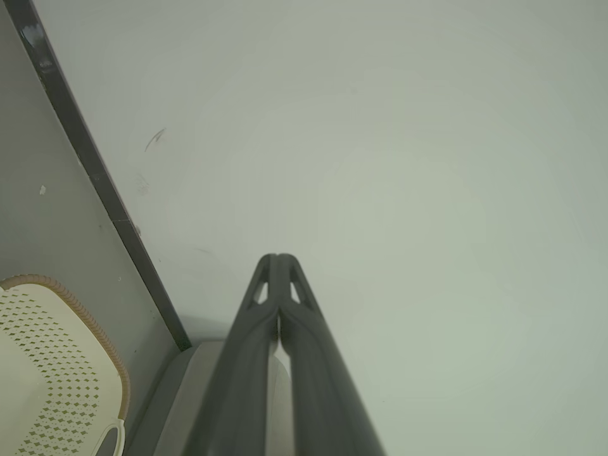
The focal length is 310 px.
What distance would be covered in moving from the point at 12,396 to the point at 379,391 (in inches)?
32.34

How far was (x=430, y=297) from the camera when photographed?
0.685 m

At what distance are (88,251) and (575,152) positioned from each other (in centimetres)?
86.7

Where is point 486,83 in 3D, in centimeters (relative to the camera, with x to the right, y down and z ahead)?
(26.8, -21.1, 45.6)

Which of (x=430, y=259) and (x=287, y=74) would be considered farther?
(x=430, y=259)

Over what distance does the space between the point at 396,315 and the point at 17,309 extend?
0.686 metres

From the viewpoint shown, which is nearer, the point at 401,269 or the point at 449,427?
the point at 401,269

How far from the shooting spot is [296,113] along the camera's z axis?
0.495 meters

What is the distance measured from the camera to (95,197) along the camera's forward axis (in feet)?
1.935

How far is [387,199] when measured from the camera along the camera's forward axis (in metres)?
0.570

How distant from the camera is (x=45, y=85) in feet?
1.575

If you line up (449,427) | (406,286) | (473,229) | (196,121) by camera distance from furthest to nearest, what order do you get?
(449,427), (406,286), (473,229), (196,121)

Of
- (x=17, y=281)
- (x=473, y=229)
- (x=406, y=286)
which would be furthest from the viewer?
(x=406, y=286)

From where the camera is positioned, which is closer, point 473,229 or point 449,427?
point 473,229

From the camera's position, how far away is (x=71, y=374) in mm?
433

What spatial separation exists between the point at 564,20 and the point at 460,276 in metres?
0.451

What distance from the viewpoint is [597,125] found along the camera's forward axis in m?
0.477

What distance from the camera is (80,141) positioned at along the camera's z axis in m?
0.536

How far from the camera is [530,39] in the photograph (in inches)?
16.57

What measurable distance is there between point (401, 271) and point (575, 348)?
1.585 ft

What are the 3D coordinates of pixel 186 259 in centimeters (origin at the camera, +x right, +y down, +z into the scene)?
(-26.5, 7.3, 68.3)

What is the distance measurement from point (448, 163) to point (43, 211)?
67.9 cm

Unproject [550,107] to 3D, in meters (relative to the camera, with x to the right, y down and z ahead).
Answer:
(0.370, -0.180, 0.468)
